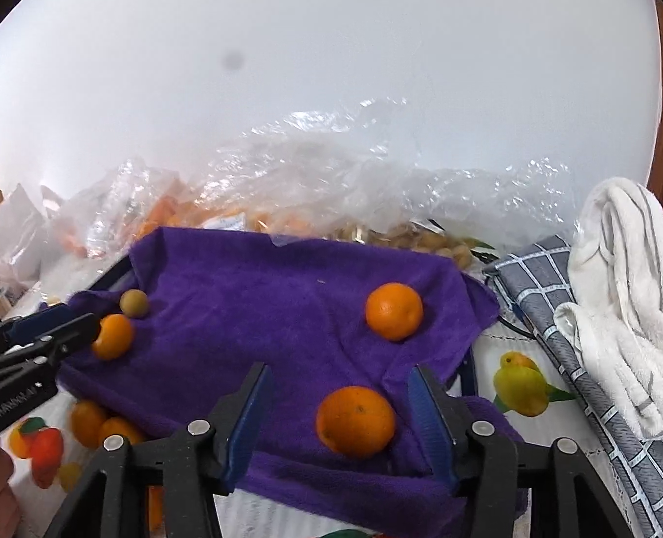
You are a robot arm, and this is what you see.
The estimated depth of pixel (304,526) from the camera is 110 mm.
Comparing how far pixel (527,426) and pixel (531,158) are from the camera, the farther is pixel (531,158).
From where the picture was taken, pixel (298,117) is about 307 mm away.
